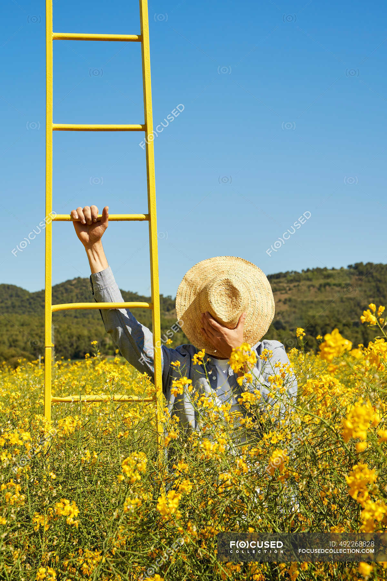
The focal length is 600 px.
<question>Check whether the width of the straw hat is under 0.2 meters. True or false?</question>
<answer>False.</answer>
<question>To pick up the man, how wide is it across?</question>
<answer>Approx. 0.55 meters.</answer>
<question>how long is the ladder rung near [102, 398] actually, not in the image</question>
<answer>Approx. 0.33 meters.</answer>
<question>How far back from the lens is the straw hat?</question>
<answer>Approx. 2.25 meters.</answer>
<question>Estimate the real-world distance between the man near [206, 324] and the straw hat near [224, 298].</question>
<answer>Approx. 0.12 meters.</answer>
<question>i need the depth for the ladder rung near [102, 398]</question>
<answer>Approx. 1.91 meters.</answer>
